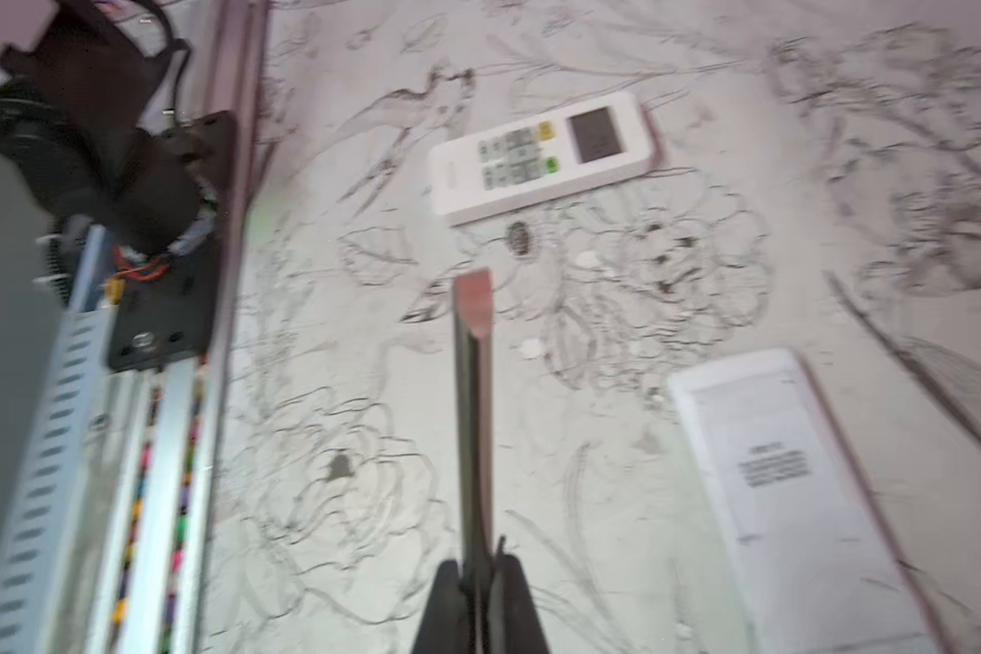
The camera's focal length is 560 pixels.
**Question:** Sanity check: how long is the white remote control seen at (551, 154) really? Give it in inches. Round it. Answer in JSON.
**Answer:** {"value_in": 5}

